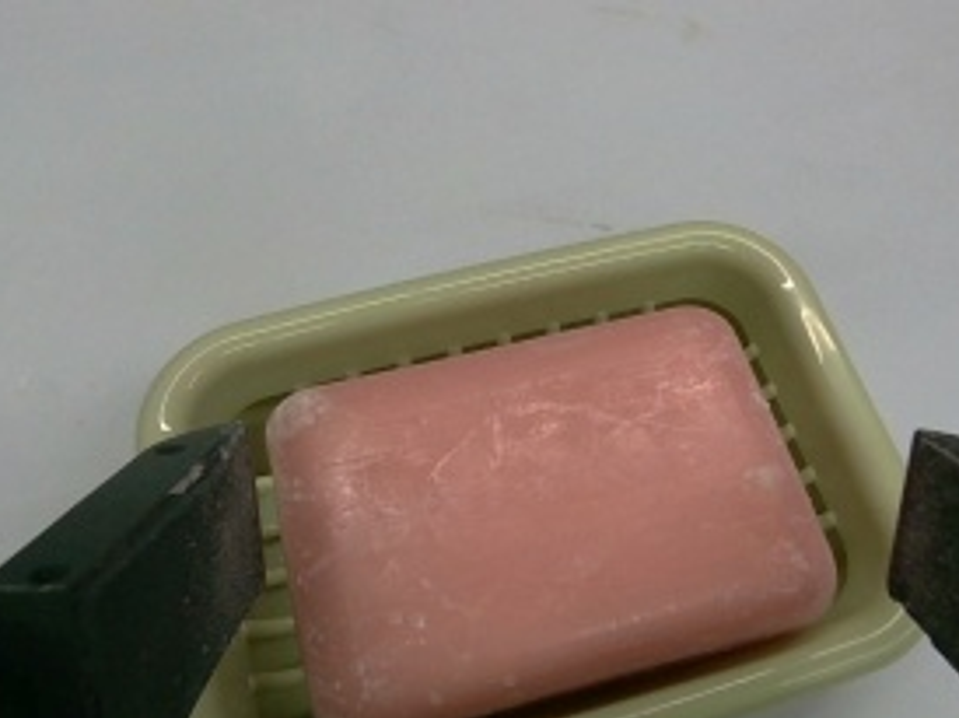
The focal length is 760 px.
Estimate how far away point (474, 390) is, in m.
0.12
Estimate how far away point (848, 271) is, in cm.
18.0
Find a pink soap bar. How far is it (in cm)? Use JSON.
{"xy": [547, 527], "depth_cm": 10.8}
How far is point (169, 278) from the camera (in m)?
0.17
